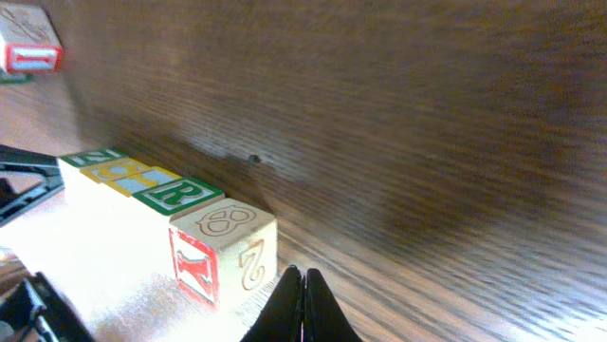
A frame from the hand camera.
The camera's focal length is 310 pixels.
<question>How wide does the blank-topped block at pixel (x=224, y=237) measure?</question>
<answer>Approximately 40 mm</answer>
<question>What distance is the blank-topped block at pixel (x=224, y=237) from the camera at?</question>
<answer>Approximately 110 mm</answer>
